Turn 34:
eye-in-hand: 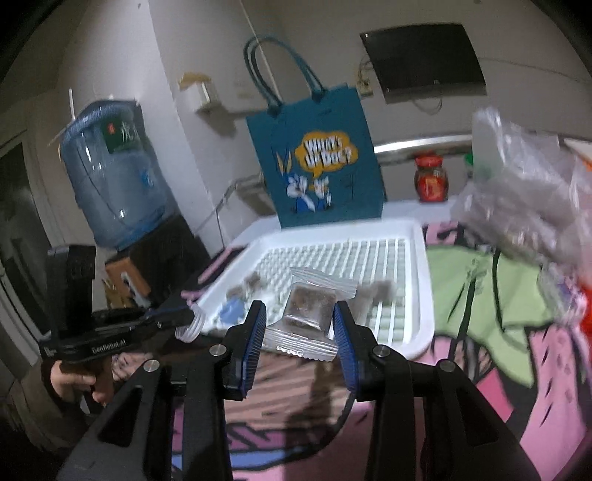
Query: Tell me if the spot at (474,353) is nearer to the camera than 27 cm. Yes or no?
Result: Yes.
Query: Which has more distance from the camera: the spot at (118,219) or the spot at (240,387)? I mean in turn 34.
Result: spot at (118,219)
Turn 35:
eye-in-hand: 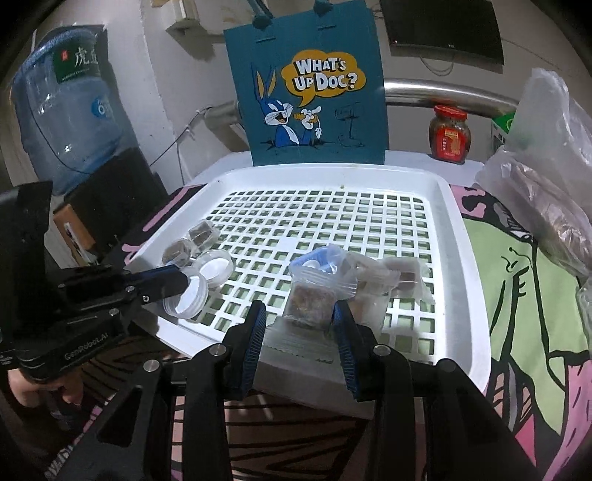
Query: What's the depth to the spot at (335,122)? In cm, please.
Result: 33.5
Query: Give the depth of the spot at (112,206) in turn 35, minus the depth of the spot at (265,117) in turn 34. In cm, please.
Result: -9.3
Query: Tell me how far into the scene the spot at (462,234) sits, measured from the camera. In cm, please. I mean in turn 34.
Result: 30.7
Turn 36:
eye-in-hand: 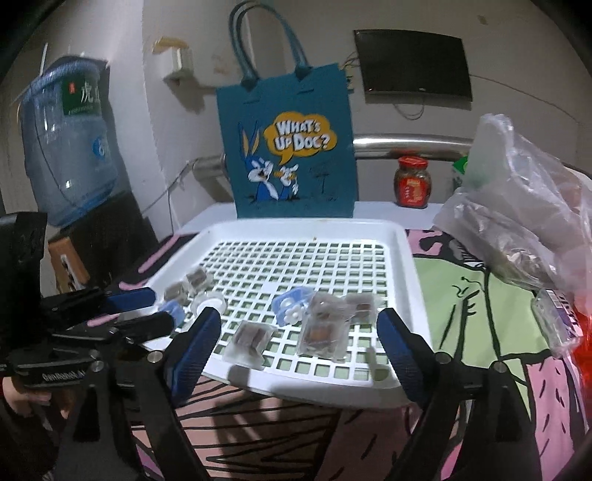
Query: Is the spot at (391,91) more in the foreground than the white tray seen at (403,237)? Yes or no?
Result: No.
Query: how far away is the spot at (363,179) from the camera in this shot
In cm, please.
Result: 145.5
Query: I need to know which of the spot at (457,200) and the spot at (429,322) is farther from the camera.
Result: spot at (457,200)
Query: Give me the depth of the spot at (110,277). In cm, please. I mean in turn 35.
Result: 13.2
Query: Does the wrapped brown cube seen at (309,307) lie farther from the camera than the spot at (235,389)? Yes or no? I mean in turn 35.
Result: Yes.
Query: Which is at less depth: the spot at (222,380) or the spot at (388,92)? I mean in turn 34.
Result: spot at (222,380)
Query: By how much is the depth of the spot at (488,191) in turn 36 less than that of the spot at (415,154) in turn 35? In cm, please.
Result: 13.8
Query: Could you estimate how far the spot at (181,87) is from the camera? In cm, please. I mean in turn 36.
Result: 45.1
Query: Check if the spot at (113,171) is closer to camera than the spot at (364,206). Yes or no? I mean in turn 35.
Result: No.
